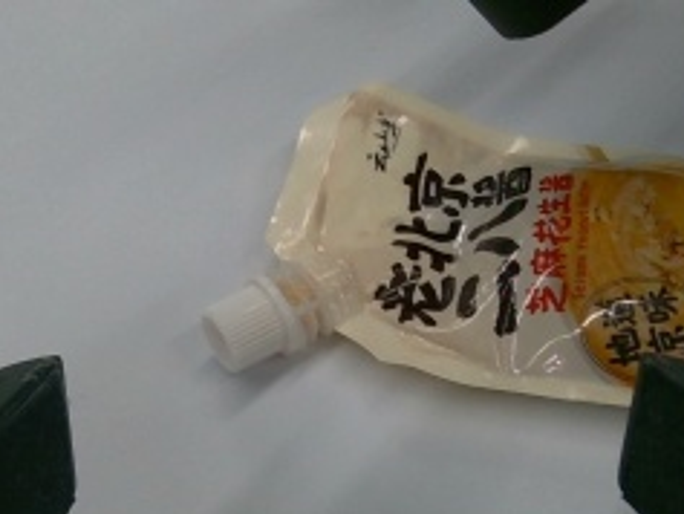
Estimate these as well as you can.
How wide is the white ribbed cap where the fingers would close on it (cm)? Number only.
2.1
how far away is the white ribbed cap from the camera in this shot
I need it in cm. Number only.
14.6
